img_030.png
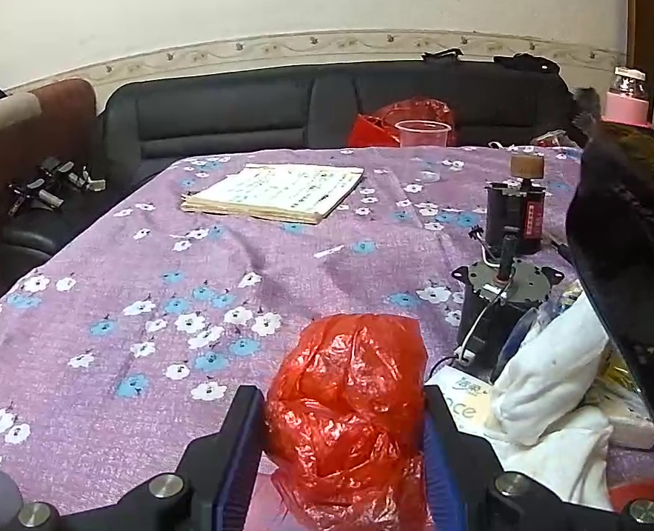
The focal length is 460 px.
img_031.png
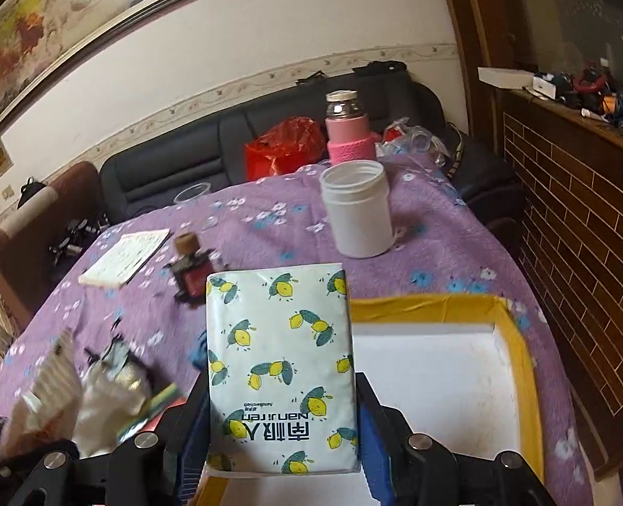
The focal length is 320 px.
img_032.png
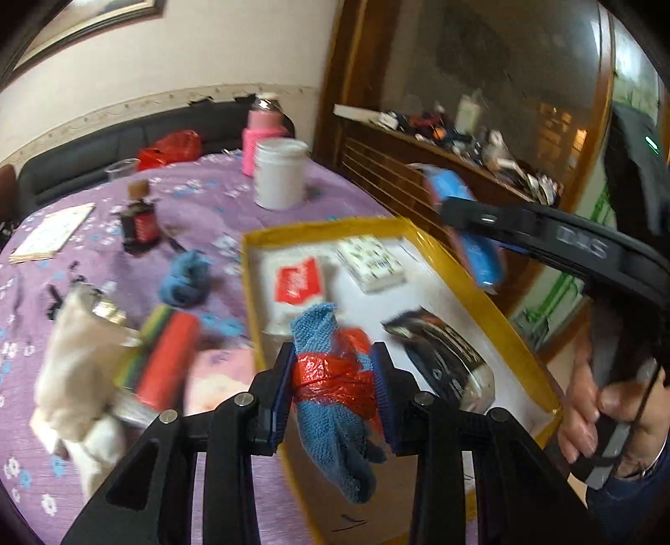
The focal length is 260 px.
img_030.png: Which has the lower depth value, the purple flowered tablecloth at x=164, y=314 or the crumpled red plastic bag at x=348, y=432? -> Going with the crumpled red plastic bag.
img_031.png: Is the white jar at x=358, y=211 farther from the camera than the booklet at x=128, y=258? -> No
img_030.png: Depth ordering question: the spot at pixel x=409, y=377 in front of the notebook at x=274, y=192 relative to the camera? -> Yes
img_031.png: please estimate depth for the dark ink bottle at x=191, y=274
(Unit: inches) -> 15.1 inches or so.
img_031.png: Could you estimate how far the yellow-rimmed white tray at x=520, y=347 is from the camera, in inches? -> 8.4 inches or so.
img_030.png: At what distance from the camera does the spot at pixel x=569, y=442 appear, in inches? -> Maybe 7.0 inches.
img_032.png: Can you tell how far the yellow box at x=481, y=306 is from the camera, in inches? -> Maybe 9.9 inches.
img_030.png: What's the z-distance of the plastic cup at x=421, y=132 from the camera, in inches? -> 23.0 inches from the camera.
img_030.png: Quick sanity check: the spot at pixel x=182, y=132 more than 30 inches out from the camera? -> Yes
